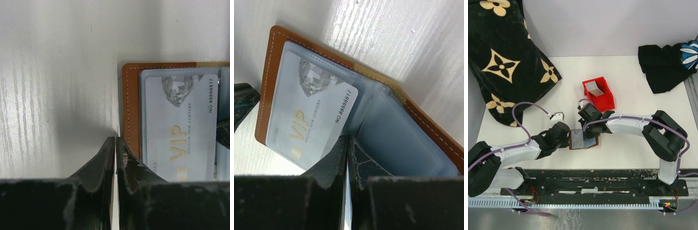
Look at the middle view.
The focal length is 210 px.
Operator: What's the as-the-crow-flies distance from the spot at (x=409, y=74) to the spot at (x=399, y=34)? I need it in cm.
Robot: 2.4 centimetres or so.
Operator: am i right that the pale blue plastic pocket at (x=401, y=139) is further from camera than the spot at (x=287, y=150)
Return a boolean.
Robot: False
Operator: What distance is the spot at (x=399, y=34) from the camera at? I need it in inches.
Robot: 4.5 inches or so.
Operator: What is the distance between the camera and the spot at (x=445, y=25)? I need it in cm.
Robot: Around 10.6 centimetres.
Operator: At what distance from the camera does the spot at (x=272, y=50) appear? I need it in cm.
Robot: Roughly 14.2 centimetres from the viewpoint.
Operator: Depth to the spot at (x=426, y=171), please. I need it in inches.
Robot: About 4.6 inches.
